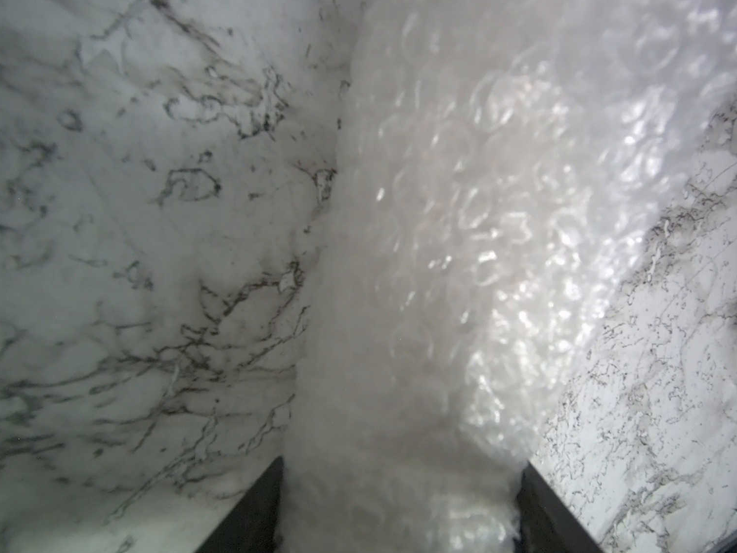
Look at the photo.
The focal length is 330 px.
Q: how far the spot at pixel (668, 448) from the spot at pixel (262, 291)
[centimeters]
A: ~29.3 centimeters
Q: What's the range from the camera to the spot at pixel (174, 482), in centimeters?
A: ~10.2 centimeters
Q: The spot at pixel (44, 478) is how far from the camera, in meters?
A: ~0.090 meters
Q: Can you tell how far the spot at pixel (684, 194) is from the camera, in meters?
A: ~0.183 meters
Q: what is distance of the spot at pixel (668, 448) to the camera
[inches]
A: ~8.5 inches
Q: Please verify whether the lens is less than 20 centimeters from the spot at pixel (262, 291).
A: Yep
